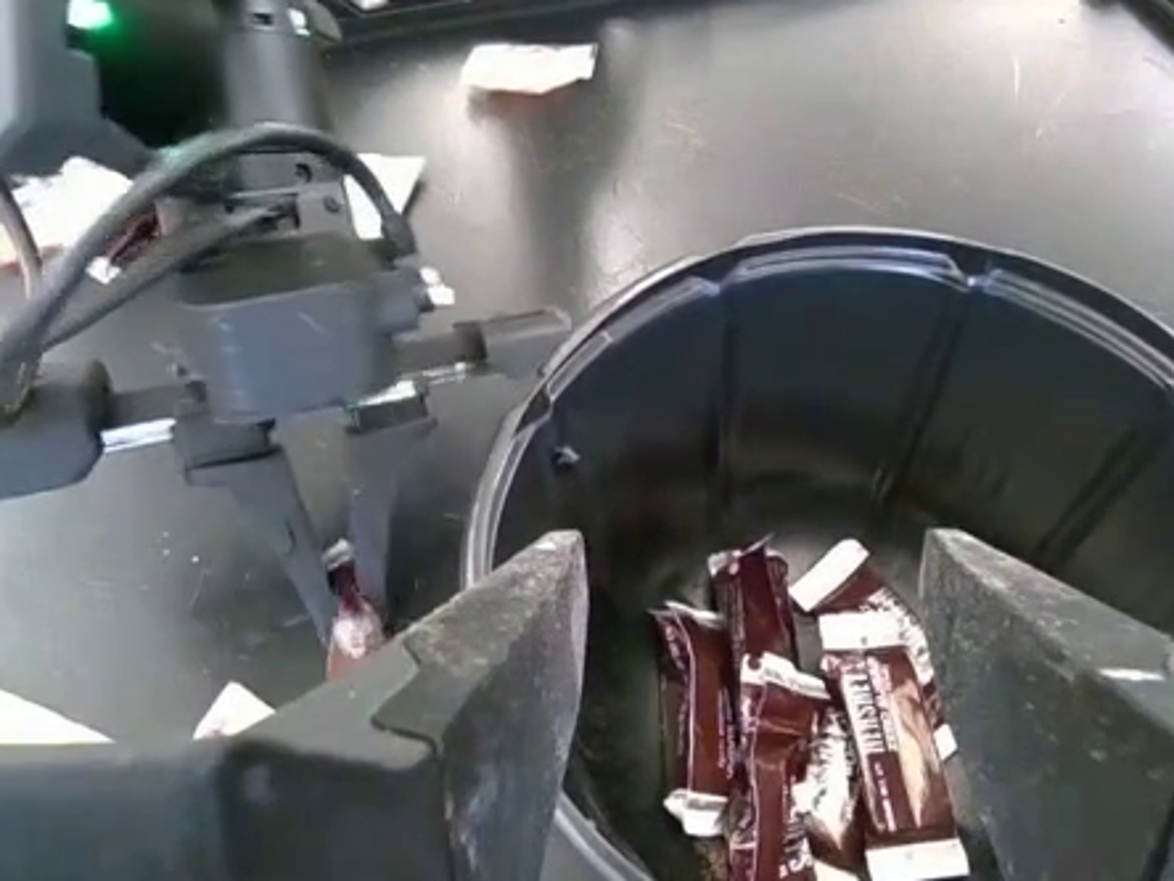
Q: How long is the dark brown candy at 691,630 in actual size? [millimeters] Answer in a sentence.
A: It comes to about 69 millimetres.
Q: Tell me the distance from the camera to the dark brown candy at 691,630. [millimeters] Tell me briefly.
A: Maybe 284 millimetres.
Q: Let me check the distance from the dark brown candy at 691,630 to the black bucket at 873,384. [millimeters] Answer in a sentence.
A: It's about 99 millimetres.
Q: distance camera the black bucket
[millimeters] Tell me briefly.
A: Approximately 260 millimetres.
